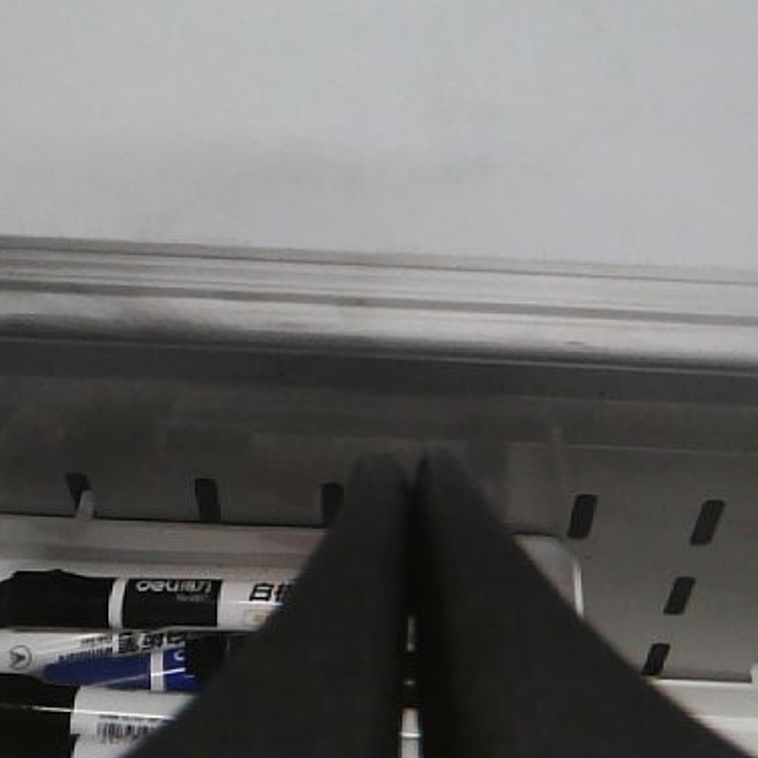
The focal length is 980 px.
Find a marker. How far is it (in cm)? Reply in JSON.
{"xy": [35, 600], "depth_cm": 30.5}
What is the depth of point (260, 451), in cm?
30.2
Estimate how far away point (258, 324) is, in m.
0.20
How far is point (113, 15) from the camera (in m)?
0.20
